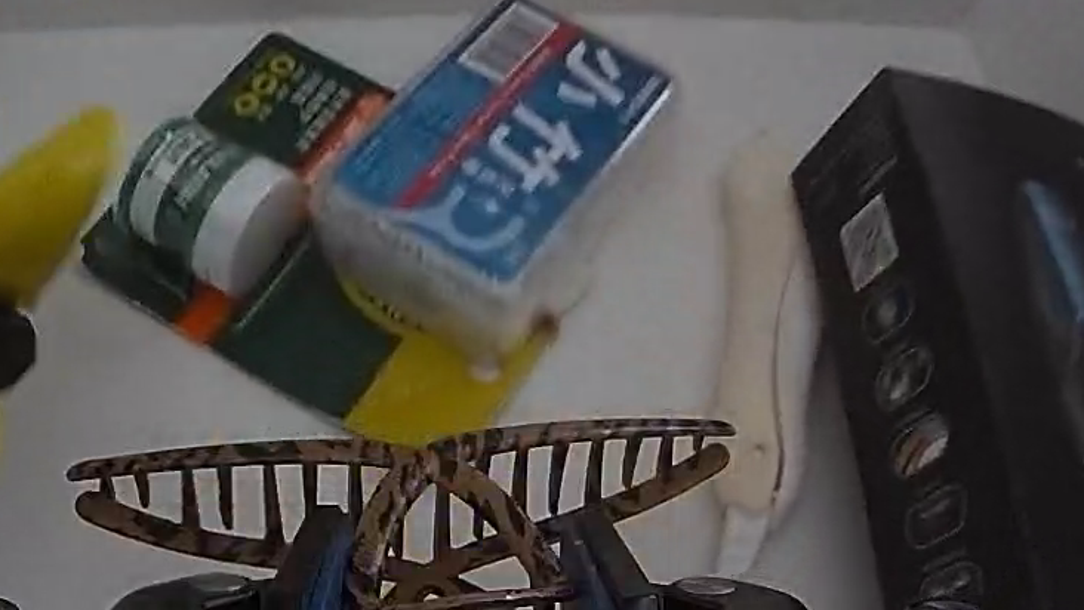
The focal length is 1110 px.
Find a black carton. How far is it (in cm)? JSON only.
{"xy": [1021, 342], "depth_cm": 19.0}
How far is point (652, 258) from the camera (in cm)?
26.3
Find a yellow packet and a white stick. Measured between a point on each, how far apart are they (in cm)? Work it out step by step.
Yellow packet: at (15, 210), depth ≈ 15.3 cm
White stick: at (754, 313), depth ≈ 24.5 cm
Difference across the image ≈ 13.4 cm
Depth difference = 24.5 − 15.3 = 9.2 cm
Straight-line distance = √(difference across the image² + depth difference²) = √(13.4² + 9.2²) = 16.3 cm
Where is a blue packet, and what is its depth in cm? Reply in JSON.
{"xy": [502, 166], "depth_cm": 23.9}
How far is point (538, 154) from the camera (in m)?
0.241
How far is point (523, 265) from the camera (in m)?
0.226
